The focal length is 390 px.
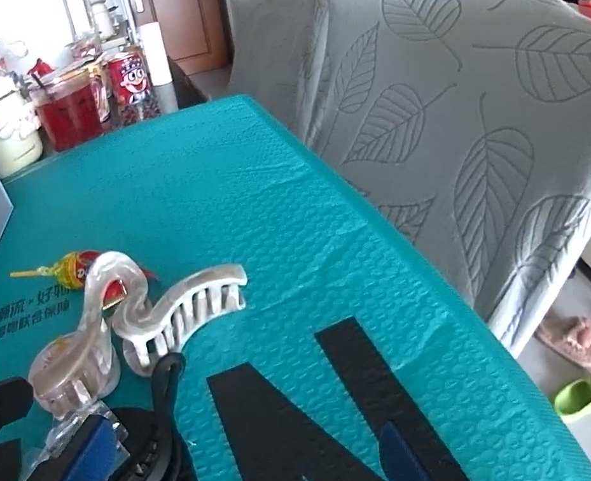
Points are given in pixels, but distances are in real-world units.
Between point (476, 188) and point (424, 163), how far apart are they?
0.070 meters

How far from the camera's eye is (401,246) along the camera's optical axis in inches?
9.65

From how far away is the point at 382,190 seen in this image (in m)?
0.450

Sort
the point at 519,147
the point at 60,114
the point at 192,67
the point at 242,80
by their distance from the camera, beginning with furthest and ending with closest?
the point at 192,67 → the point at 242,80 → the point at 60,114 → the point at 519,147

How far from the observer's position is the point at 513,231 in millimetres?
318

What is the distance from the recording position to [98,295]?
184 millimetres

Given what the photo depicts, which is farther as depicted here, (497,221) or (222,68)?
(222,68)

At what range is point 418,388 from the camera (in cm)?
17.0

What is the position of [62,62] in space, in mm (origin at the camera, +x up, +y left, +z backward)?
(516, 595, -849)

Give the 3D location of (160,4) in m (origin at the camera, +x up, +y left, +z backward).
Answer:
(2.390, 1.200, -3.198)

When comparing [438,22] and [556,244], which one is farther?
[438,22]

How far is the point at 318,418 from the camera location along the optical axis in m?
0.166

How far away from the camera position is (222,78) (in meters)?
3.469

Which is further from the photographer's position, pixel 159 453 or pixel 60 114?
pixel 60 114

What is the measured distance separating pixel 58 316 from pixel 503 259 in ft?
1.209

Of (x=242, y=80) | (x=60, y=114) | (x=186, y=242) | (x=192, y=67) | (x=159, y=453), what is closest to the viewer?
(x=159, y=453)

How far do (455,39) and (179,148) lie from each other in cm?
32.5

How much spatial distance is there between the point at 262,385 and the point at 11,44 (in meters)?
0.899

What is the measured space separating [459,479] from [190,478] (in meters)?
0.123

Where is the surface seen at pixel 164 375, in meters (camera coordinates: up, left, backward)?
(-0.064, 0.063, -0.173)

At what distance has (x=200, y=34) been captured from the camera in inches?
139.07

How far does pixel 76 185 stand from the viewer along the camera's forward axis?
369mm

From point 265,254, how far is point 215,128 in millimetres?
213
